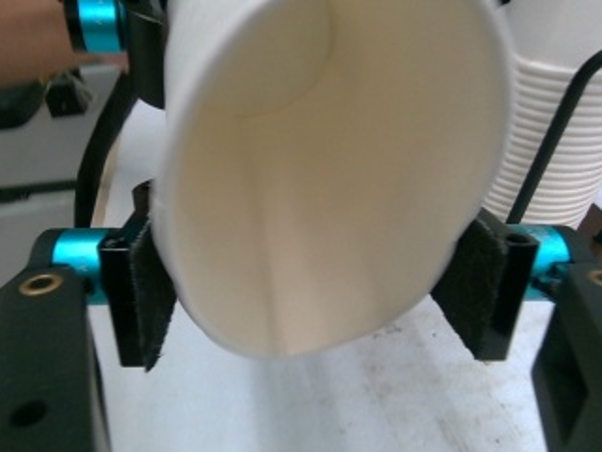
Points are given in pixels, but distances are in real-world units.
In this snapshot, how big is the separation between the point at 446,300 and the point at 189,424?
0.133 metres

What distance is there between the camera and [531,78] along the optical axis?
0.200 m

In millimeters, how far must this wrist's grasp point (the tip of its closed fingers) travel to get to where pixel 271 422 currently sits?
104

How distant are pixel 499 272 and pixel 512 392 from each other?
140 mm

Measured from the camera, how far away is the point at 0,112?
1.075 ft

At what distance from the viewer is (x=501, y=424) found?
18.0 cm

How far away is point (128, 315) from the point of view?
0.077 metres

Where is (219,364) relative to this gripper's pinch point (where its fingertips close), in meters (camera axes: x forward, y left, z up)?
(0.087, 0.040, -0.062)

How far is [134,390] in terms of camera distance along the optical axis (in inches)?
7.38

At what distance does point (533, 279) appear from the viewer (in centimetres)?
8.6

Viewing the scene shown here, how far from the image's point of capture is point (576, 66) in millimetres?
190

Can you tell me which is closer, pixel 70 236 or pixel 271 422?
pixel 70 236

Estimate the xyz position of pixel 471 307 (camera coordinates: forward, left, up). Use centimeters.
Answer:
(9.2, -3.7, -1.8)

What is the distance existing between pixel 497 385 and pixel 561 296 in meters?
0.142

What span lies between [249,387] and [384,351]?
6.9cm

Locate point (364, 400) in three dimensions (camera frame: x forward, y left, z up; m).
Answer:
(0.187, -0.028, -0.078)

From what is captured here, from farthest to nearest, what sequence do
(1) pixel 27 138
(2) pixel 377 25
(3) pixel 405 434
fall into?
(1) pixel 27 138 → (3) pixel 405 434 → (2) pixel 377 25

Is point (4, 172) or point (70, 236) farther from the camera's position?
point (4, 172)

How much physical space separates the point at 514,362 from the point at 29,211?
1420mm

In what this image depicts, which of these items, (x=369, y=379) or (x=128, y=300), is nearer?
(x=128, y=300)

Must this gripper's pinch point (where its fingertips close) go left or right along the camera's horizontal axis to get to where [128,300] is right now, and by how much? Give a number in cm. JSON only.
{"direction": "left", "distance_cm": 3.2}

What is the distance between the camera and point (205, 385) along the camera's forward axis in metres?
0.191

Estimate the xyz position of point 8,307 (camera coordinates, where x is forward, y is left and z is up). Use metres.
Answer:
(0.061, 0.046, -0.013)

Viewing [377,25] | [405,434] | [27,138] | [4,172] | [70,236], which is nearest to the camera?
[70,236]

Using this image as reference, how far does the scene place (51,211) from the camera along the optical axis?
1.236 m

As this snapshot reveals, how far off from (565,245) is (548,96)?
0.144 metres

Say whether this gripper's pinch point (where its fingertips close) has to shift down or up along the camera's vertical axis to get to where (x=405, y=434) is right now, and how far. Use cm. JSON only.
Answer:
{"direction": "down", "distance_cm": 8.1}
